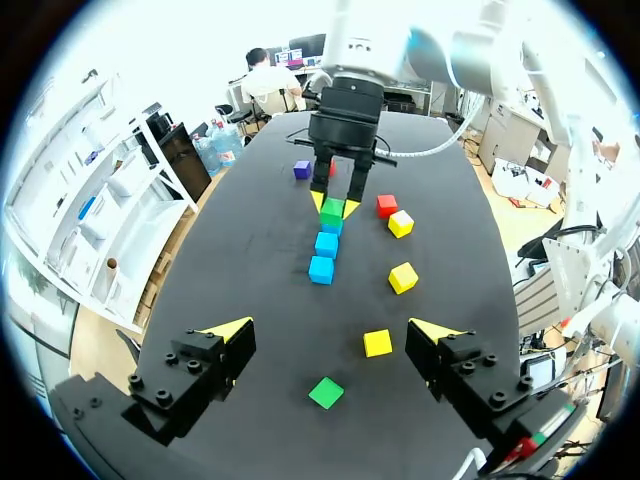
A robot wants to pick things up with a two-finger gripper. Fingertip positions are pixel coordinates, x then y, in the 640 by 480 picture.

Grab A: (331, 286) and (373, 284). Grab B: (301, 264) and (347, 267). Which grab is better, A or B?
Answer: B

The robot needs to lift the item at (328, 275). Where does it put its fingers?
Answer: [[306, 271], [340, 275]]

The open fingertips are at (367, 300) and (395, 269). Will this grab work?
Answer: No

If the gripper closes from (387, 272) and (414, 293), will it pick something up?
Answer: Yes

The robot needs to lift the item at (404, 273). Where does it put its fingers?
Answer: [[385, 263], [417, 301]]

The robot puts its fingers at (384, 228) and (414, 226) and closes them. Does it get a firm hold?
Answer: Yes

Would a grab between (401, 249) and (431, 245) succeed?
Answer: No

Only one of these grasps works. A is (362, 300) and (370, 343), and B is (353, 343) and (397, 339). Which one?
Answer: B

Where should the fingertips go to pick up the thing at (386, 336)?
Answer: [[356, 347], [395, 342]]

